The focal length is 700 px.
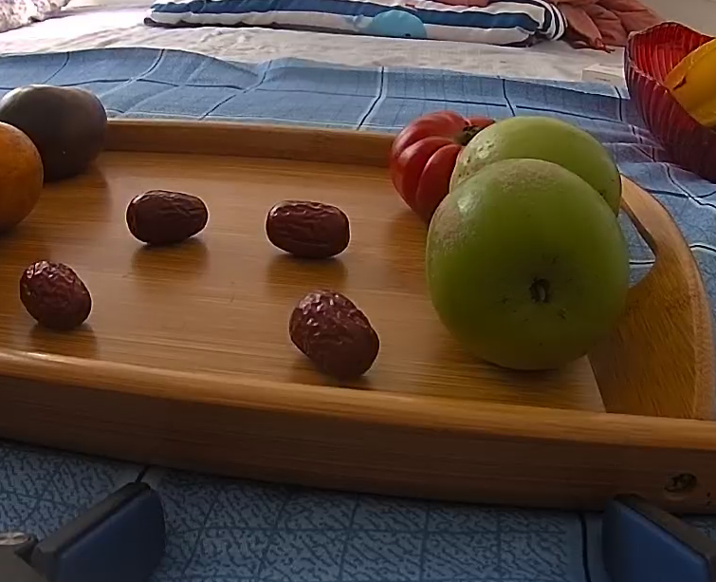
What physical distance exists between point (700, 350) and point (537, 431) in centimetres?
6.1

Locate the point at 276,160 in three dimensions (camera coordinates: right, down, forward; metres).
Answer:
(-0.044, -0.070, 0.374)

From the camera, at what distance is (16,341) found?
20.2 centimetres

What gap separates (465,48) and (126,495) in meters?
0.973

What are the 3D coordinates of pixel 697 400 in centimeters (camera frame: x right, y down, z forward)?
(8.5, 2.7, 16.1)

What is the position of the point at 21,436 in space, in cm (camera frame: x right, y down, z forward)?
(-8.6, 3.6, 16.4)

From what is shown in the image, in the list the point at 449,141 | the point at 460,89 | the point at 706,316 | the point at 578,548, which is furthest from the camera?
the point at 460,89

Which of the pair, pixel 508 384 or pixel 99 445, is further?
pixel 508 384

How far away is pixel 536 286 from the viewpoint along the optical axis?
0.177m

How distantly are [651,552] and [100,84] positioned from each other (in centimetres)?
58.3

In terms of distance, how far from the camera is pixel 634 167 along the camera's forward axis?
43.5 cm

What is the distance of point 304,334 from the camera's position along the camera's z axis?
193 mm

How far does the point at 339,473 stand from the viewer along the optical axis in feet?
0.514

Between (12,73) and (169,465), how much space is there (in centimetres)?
60.4

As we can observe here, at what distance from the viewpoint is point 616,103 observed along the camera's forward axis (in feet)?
1.964

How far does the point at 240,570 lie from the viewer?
138 mm

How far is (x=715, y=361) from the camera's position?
0.171 m

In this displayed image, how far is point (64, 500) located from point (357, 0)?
107.5cm

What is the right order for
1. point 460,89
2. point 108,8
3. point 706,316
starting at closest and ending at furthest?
point 706,316
point 460,89
point 108,8

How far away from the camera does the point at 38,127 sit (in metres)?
0.320

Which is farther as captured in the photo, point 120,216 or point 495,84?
point 495,84

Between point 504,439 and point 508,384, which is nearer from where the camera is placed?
point 504,439

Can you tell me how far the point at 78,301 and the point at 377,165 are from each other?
0.205m
